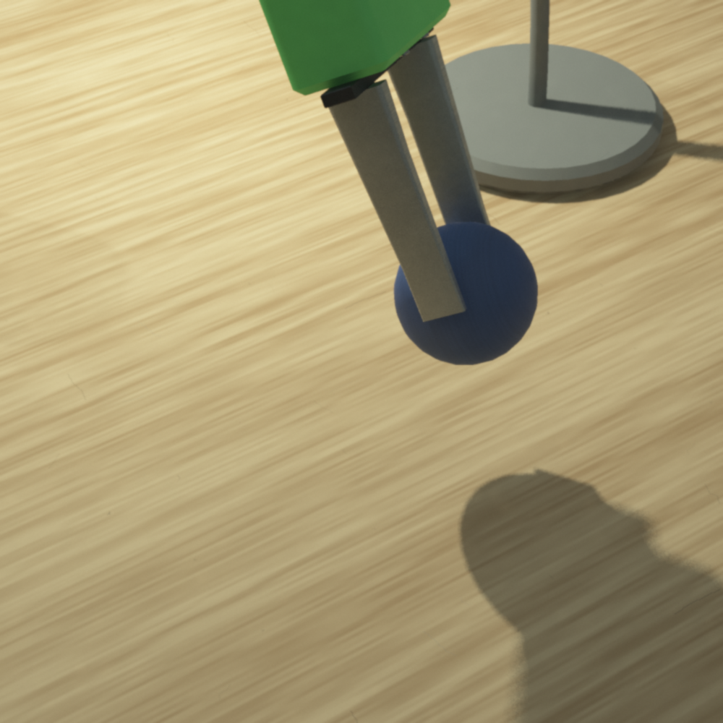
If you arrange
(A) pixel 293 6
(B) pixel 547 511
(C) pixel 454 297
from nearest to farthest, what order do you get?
(A) pixel 293 6 < (C) pixel 454 297 < (B) pixel 547 511

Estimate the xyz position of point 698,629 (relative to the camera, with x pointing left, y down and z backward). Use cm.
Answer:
(-14.8, 11.7, -75.5)

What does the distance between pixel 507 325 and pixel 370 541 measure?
0.119 meters

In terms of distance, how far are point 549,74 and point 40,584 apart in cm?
48.5

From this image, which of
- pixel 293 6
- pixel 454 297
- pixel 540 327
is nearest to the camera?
pixel 293 6

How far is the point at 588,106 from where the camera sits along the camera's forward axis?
1.049 metres

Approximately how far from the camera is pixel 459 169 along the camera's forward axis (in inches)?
32.07

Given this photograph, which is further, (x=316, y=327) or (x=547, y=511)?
(x=316, y=327)

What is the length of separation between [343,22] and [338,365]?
236 millimetres

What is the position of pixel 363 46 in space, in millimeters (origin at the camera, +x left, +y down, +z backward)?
(-1, -129, -707)

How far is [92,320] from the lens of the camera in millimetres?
926

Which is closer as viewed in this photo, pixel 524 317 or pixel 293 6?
pixel 293 6

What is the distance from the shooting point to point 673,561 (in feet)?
2.580

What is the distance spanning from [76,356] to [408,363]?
17.4 cm

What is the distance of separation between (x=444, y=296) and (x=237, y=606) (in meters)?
0.166

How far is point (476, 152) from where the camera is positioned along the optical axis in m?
1.012

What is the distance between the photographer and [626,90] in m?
1.062

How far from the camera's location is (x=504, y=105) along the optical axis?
3.450 ft

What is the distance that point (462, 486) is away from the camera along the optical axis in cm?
82.6

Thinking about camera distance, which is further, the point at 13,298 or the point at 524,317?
the point at 13,298

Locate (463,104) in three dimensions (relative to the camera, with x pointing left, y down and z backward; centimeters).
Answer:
(-6.2, -15.7, -105.3)

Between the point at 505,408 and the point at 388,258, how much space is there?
13.9 cm

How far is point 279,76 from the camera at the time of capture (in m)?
1.116
